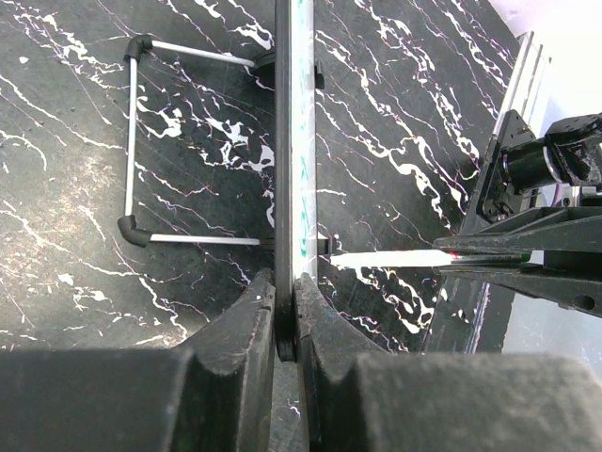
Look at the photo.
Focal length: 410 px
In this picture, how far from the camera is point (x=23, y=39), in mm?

About 261mm from the camera.

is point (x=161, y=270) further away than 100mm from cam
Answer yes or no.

yes

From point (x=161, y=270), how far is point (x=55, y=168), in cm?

It comes to 9.5cm.

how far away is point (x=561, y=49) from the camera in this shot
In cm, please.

The depth is 68.7cm.

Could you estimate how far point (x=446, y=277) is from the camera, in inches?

Point (x=446, y=277) sits about 17.8in away.

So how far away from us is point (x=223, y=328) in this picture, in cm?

About 8.8cm from the camera.

